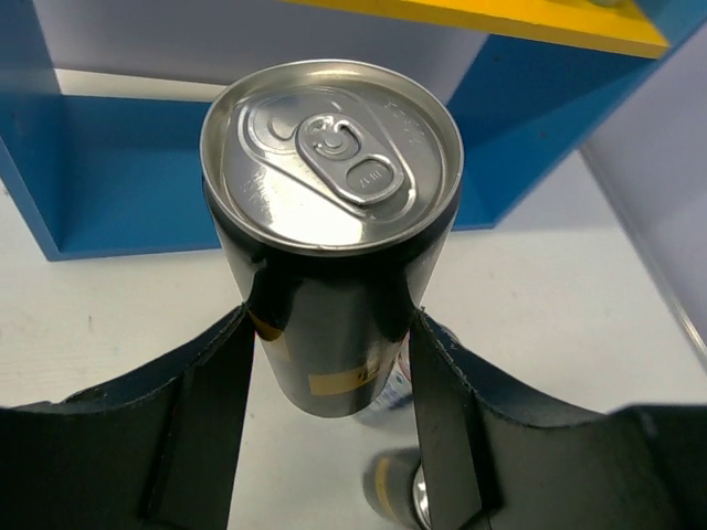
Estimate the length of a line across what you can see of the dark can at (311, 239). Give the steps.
True size ≈ 5.3 cm
Opposite edges: (232, 270), (459, 184)
Size in pixels = sqrt((459 - 232)^2 + (270 - 184)^2) = 243 px
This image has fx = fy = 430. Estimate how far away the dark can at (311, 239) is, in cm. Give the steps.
Distance = focal length * true size / size in pixels = 430 * 5.3 / 243 = 9.4 cm
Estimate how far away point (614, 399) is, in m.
0.51
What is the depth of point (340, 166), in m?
0.09
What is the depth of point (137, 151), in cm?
45.7
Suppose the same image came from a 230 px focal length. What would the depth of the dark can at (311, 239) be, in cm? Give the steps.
Distance = focal length * true size / size in pixels = 230 * 5.3 / 243 = 5.0 cm
